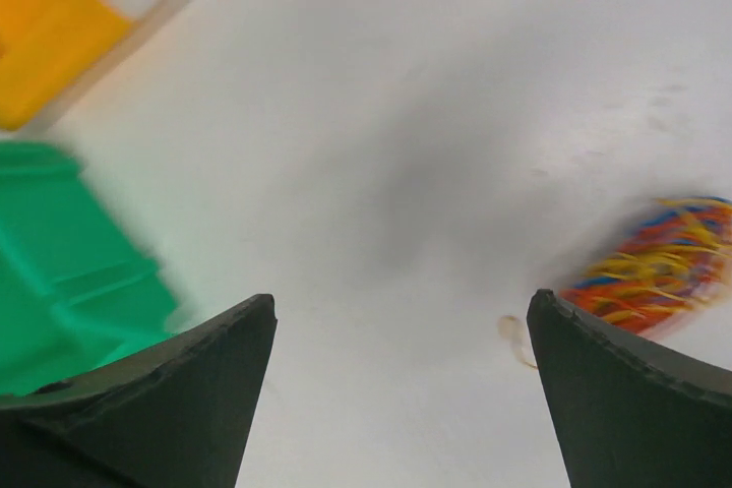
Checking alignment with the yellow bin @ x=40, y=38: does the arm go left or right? In the photo, the yellow bin @ x=40, y=38 is found to the left of the gripper.
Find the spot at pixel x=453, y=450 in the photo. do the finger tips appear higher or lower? The finger tips are higher in the photo.
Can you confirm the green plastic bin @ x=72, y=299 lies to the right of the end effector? no
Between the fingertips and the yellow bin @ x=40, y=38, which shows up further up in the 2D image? In the 2D image, the yellow bin @ x=40, y=38 appears further up.
